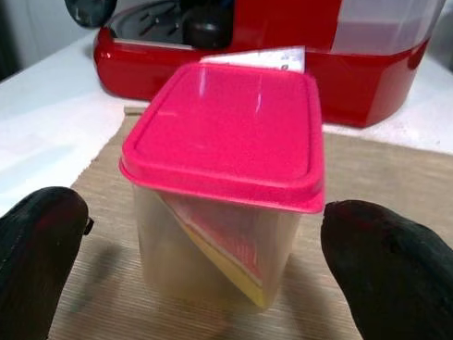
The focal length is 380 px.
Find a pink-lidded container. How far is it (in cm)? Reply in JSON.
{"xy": [222, 160], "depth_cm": 11.3}
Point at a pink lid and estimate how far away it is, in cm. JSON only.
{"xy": [227, 132], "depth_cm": 12.7}
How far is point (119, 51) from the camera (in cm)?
29.3
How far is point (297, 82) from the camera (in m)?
0.161
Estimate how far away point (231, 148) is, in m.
0.119
